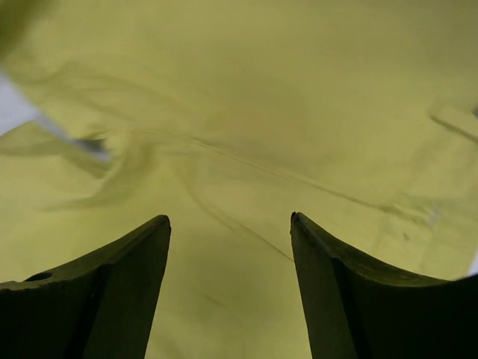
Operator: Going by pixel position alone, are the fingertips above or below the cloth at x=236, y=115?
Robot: below
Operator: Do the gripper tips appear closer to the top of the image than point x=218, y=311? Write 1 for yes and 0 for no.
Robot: 1
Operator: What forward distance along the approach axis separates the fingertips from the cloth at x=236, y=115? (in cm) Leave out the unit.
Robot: 12.0
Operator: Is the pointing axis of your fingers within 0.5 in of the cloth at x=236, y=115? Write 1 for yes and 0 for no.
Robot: 0
